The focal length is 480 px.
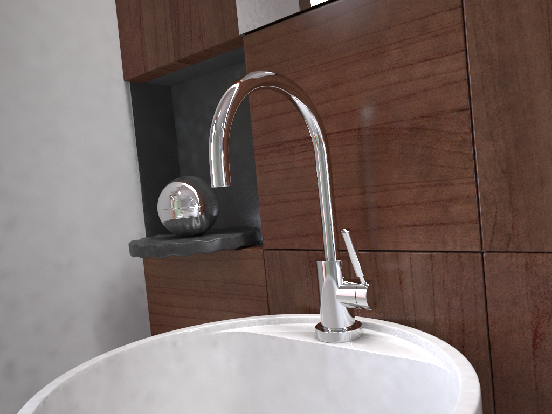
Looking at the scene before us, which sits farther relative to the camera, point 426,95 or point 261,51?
point 261,51

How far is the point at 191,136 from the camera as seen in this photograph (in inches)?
38.3

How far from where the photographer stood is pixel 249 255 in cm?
74

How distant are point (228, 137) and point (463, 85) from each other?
0.26 metres

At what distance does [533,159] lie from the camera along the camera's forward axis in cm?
47

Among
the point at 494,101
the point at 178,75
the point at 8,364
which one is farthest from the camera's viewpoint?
the point at 178,75

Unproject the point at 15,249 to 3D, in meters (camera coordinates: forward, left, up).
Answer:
(0.75, 0.41, -0.07)

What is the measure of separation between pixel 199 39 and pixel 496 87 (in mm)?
466

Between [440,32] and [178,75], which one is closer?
[440,32]

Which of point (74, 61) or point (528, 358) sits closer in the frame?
point (528, 358)

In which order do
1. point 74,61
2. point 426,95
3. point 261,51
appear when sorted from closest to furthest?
point 426,95 → point 261,51 → point 74,61

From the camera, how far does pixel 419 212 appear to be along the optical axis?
55 cm

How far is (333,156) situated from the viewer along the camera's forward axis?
24.5 inches

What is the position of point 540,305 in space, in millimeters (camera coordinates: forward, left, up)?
(481, -266, -100)

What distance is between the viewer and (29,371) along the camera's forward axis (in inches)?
29.7

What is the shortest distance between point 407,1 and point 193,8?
1.21 feet

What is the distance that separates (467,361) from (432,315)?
12 centimetres

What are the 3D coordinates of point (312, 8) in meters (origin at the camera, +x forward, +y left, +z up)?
(0.63, -0.05, 0.26)

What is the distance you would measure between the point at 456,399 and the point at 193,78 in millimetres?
750

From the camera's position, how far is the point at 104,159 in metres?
0.87

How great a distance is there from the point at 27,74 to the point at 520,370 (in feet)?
2.65

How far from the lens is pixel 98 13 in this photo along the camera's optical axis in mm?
875

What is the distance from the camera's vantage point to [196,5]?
76cm
